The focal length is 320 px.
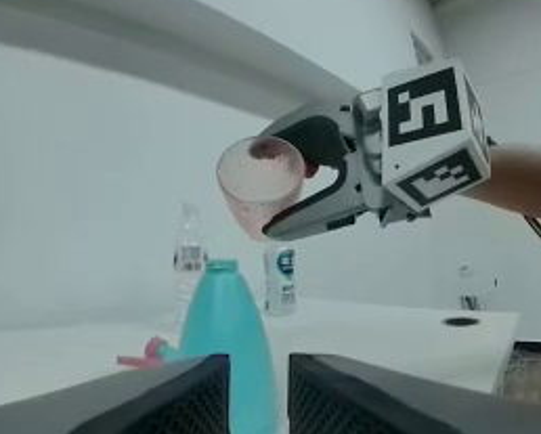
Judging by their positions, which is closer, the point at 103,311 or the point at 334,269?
the point at 103,311

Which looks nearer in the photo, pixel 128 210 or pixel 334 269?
pixel 128 210

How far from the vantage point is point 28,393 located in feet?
0.824

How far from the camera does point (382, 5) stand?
1484 mm

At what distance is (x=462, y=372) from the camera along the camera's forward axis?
30.4cm

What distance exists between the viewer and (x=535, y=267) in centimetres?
188.7

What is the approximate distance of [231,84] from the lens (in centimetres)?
88.0

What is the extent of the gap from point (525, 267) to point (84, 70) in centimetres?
270.3

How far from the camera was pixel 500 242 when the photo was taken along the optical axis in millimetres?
2077

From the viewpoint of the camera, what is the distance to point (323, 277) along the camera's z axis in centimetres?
110.8

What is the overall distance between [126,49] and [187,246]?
0.515 m

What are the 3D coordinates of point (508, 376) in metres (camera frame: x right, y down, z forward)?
(1.478, 1.000, 1.609)

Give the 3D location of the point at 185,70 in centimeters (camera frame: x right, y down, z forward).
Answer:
(-22.4, -39.0, 77.1)

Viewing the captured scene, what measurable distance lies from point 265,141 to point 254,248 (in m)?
0.624

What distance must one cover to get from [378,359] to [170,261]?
50.2 centimetres

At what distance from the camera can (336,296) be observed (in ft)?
3.801

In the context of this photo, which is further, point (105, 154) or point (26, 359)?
point (105, 154)
